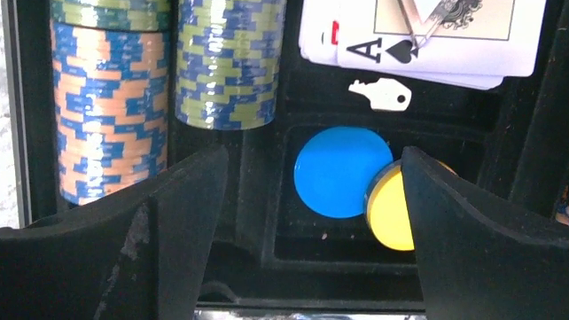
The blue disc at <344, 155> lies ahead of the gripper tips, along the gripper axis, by 1.9cm.
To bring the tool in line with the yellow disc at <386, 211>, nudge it right.
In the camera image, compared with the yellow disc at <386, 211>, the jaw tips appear higher.
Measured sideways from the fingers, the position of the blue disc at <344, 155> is 1.4cm right.
